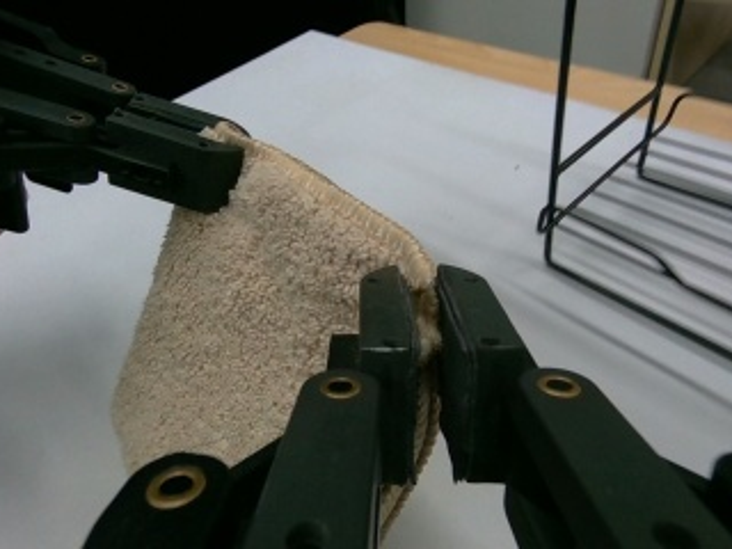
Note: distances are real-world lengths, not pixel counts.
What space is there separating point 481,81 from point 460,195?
0.173 meters

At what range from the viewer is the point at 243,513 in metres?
0.061

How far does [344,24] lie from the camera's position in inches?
59.87

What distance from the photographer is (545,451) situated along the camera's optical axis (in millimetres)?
61

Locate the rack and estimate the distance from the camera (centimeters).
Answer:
[694, 229], 29.2 centimeters

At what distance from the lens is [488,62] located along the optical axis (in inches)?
20.49

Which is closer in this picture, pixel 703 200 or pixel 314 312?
pixel 314 312

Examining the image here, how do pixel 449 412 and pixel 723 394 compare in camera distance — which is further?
pixel 723 394

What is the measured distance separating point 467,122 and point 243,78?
0.282m

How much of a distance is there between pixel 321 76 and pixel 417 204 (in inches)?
10.02

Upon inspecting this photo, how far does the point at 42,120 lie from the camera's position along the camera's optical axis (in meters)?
0.138

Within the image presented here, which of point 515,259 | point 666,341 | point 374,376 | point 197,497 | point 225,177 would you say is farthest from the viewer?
point 515,259

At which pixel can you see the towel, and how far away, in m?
(259,321), 0.152 m

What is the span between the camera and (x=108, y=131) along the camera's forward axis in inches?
5.83

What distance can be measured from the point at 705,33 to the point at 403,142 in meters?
1.540

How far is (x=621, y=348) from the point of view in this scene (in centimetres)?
24.7

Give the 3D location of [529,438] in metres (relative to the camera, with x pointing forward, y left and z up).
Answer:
(0.067, -0.022, -0.022)

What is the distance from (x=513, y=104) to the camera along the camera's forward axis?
0.426 meters

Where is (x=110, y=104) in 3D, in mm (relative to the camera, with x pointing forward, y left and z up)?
(170, 87, 58)
